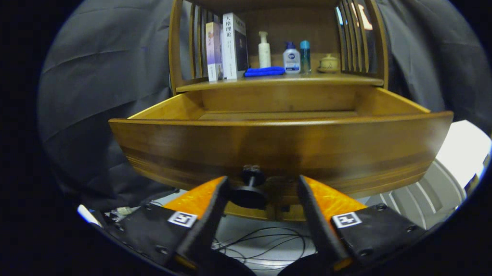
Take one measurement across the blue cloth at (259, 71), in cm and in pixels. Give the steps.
Physical span ≈ 13.8 cm
Edge pixels: (244, 73), (285, 70)
Apparent span = √((285 - 244)² + (73 - 70)²) = 41 px
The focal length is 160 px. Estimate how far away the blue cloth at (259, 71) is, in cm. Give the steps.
Depth = focal length × physical span / apparent span = 160 × 13.8 / 41 = 53.9 cm
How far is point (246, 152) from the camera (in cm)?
15.3
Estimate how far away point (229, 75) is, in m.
0.480
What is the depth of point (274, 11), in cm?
54.9
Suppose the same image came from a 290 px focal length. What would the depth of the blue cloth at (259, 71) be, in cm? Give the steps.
Depth = focal length × physical span / apparent span = 290 × 13.8 / 41 = 97.6 cm
